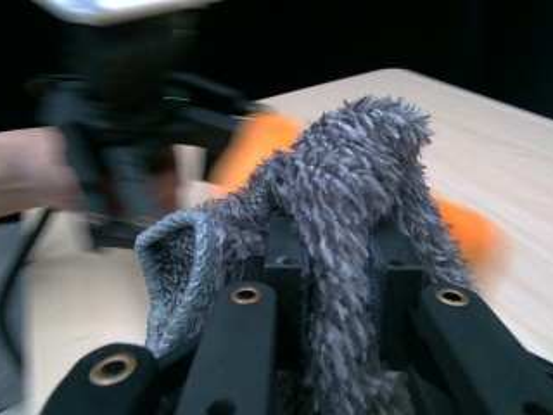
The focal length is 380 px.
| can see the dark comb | no |
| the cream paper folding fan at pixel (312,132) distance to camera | cream paper folding fan not visible |
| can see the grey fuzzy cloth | yes |
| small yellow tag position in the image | no small yellow tag in view |
